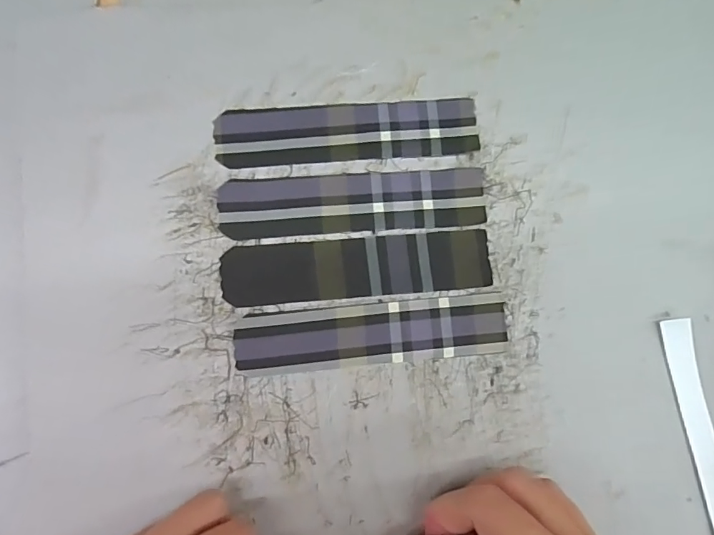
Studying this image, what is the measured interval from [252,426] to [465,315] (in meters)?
0.124

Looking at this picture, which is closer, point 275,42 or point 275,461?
point 275,461

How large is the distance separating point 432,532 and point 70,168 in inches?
9.89

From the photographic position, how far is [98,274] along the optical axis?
0.239 meters

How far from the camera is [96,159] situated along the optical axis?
24.0 centimetres

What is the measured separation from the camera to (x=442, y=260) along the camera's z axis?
10.00 inches

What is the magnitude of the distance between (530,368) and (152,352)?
196 mm

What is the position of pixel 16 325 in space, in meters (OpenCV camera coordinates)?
(-0.168, 0.029, 0.232)

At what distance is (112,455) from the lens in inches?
9.09

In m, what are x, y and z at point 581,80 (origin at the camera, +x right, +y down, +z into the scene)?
(0.129, -0.108, 0.271)

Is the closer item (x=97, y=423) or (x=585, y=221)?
(x=97, y=423)

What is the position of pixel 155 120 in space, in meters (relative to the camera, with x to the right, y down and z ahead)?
(-0.106, -0.078, 0.248)

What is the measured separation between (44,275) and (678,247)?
0.340m

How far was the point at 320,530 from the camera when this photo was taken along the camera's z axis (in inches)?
9.17

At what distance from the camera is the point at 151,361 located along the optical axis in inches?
9.25

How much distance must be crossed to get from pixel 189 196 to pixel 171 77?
0.066 meters

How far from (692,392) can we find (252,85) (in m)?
0.291

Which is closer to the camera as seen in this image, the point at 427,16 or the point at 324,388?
the point at 324,388

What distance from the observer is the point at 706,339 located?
0.261 m

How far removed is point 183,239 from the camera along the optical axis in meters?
0.244

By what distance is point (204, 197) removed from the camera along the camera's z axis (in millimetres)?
248
